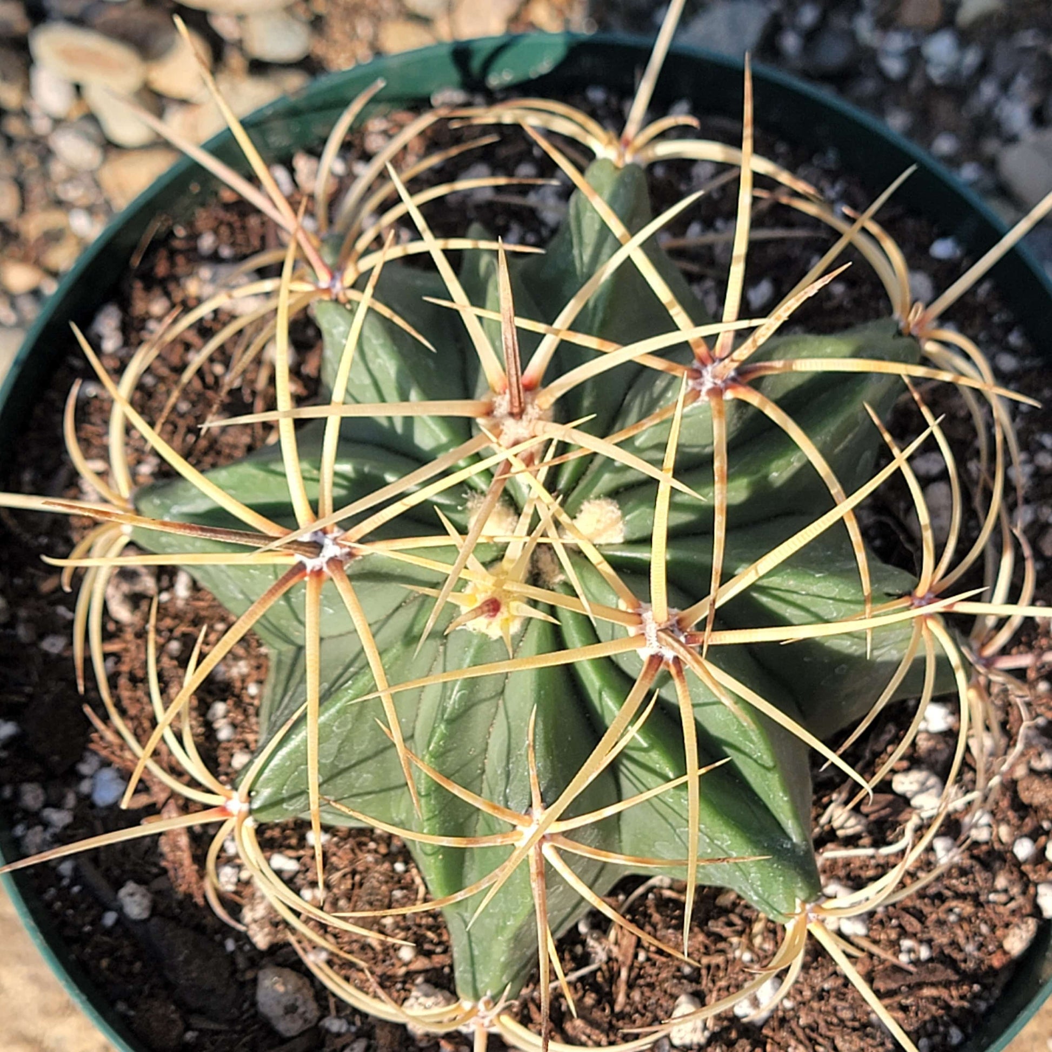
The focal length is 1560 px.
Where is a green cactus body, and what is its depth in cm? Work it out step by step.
Location: (596, 685)
Edge pixels: (463, 994), (640, 174)
Size in pixels = √((640 − 463)² + (994 − 174)²) = 839 px
Physical size ≈ 9.6 cm
Depth = focal length × physical size ÷ size in pixels = 1560 × 9.6 ÷ 839 = 17.8 cm
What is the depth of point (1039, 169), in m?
0.26
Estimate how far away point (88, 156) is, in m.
0.28
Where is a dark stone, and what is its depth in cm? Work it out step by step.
Location: (194, 969)
Edge pixels: (151, 917), (234, 1016)
Size in pixels = √((234 − 151)² + (1016 − 917)²) = 129 px
Physical size ≈ 1.7 cm
Depth = focal length × physical size ÷ size in pixels = 1560 × 1.7 ÷ 129 = 20.6 cm
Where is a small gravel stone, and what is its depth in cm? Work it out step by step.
Location: (86, 56)
Edge pixels: (30, 36), (144, 77)
Size in pixels = √((144 − 30)² + (77 − 36)²) = 121 px
Physical size ≈ 2.1 cm
Depth = focal length × physical size ÷ size in pixels = 1560 × 2.1 ÷ 121 = 27.1 cm
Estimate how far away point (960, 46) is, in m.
0.27
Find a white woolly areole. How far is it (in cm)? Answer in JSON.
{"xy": [513, 424], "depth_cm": 15.8}
